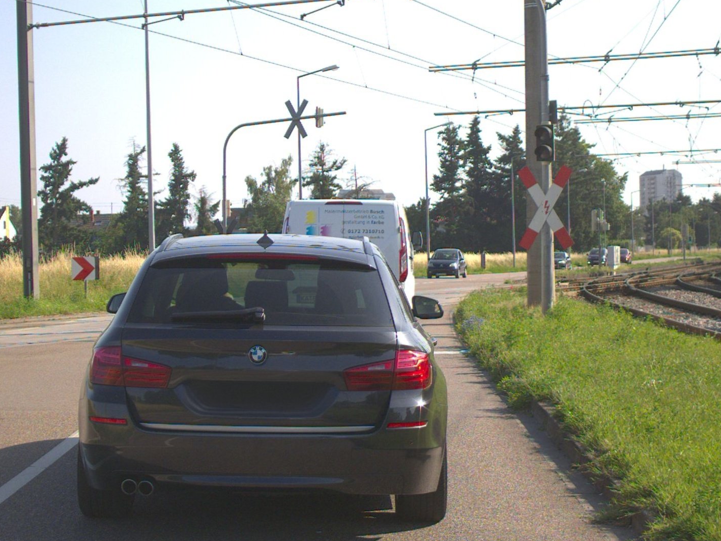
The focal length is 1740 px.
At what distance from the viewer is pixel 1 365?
18.5m

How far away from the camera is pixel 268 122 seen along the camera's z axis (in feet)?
183

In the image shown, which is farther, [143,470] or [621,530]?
[621,530]

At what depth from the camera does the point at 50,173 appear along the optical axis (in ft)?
116

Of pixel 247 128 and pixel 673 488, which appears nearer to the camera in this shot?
pixel 673 488

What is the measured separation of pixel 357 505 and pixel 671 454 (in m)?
2.67

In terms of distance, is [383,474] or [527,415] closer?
[383,474]

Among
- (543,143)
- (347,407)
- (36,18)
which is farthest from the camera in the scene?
(36,18)

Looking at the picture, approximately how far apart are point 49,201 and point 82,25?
3.62 meters

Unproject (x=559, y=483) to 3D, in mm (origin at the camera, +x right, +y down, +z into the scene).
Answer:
(1196, 1268, 10513)

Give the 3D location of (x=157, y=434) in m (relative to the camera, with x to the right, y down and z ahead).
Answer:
(-0.92, 0.74, 7.87)

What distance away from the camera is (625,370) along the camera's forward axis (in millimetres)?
15106

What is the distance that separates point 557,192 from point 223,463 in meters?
18.6

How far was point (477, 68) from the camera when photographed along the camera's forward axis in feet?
190

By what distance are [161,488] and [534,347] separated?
10621 millimetres

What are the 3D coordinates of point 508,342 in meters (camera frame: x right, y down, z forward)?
(1.69, 0.82, 20.03)

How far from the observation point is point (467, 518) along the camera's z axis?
9336 millimetres

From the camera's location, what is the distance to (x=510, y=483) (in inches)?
413

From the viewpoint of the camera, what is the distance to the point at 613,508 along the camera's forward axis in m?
9.65

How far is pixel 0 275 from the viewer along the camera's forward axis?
36.3 meters

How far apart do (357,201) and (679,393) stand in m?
11.5

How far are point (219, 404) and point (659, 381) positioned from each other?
21.8 ft

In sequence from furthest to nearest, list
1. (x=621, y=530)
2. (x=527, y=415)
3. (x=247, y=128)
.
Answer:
(x=247, y=128) > (x=527, y=415) > (x=621, y=530)
